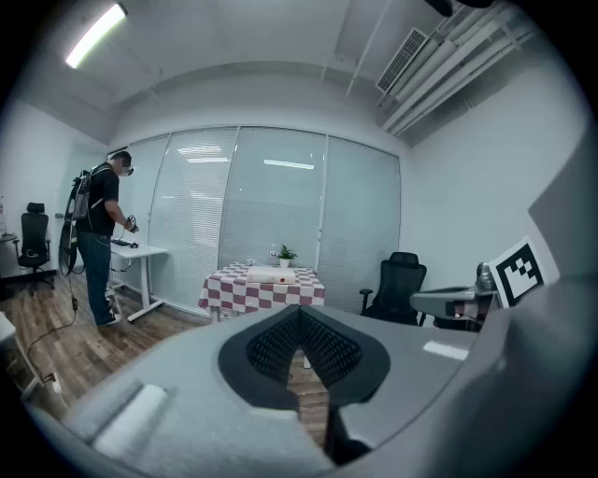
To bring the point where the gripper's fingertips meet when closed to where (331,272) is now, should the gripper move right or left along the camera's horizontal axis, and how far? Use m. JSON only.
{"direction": "right", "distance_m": 0.353}

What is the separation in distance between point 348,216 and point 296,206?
60.1 centimetres

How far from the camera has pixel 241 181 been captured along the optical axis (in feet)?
4.794

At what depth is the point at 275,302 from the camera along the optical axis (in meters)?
0.883

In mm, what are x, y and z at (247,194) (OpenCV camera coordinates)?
(-576, -475, 1469)

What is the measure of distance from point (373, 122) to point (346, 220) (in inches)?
63.34

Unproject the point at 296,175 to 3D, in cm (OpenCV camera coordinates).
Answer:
(-3.0, -69.9, 151.8)

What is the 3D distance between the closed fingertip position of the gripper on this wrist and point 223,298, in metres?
0.977

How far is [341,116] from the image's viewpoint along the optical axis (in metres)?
1.554

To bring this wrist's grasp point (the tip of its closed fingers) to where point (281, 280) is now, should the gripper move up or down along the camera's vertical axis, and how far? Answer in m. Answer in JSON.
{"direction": "down", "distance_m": 0.231}

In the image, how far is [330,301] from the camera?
5.076 feet

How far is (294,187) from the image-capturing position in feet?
4.977

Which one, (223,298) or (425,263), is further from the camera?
(425,263)

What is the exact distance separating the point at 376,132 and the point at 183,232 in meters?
2.884

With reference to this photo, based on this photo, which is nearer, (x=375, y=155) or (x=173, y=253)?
(x=173, y=253)

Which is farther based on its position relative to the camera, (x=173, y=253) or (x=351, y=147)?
(x=351, y=147)

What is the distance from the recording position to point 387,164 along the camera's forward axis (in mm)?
1632

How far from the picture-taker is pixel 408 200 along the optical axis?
162.1 centimetres

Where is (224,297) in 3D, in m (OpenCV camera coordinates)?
(-0.507, 0.409, 0.852)

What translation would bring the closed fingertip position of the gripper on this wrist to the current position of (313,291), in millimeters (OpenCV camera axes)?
(87, 311, 796)

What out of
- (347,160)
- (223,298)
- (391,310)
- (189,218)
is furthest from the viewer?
(347,160)

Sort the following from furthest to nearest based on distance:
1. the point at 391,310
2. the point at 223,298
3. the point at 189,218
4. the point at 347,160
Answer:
the point at 347,160 → the point at 189,218 → the point at 391,310 → the point at 223,298

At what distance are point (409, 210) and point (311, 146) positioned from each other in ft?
5.073

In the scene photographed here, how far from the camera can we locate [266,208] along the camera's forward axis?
1.490 meters

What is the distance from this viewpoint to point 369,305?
1.601 m

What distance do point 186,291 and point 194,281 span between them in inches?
8.28

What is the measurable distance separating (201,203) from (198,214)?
0.439 ft
